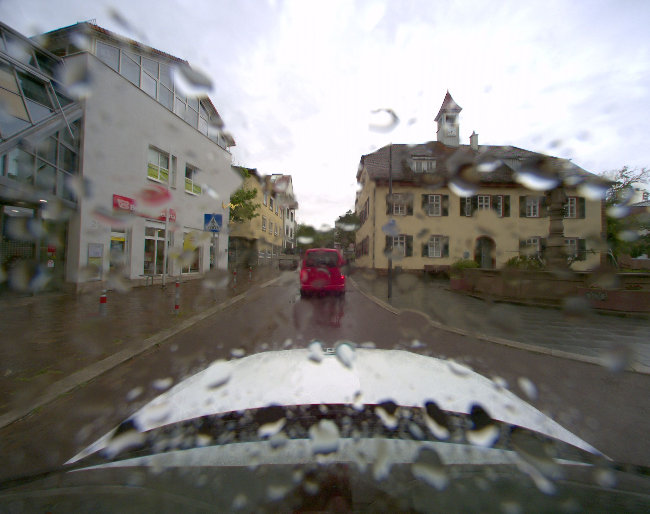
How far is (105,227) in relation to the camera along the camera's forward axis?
31.0 feet

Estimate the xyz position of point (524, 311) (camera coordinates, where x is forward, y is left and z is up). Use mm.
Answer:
(7914, -6354, -1801)

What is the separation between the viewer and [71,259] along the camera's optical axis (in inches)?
345

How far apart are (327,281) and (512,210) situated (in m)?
17.1

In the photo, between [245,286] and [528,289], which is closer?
[528,289]

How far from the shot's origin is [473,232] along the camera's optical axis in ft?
59.2

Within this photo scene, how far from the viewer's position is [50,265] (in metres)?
8.42

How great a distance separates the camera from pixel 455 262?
692 inches

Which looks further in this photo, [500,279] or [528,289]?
[500,279]

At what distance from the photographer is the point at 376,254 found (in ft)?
59.4

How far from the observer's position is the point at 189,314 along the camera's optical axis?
6051 mm

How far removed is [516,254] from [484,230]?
2.89m

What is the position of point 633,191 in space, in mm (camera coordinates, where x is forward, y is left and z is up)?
(23328, -29148, 6015)

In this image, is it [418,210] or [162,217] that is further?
[418,210]

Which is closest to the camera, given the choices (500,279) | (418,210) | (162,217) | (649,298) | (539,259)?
(649,298)

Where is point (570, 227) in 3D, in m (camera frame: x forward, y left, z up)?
(17.88, -17.70, 2.08)

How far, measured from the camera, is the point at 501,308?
331 inches

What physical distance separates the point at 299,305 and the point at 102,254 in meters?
8.12

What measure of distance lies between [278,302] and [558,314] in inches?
335

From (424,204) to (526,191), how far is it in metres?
7.62

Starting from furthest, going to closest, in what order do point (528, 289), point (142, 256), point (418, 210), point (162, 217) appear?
1. point (418, 210)
2. point (162, 217)
3. point (142, 256)
4. point (528, 289)

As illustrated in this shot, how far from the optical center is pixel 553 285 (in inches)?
295

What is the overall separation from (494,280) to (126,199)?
14.9 metres
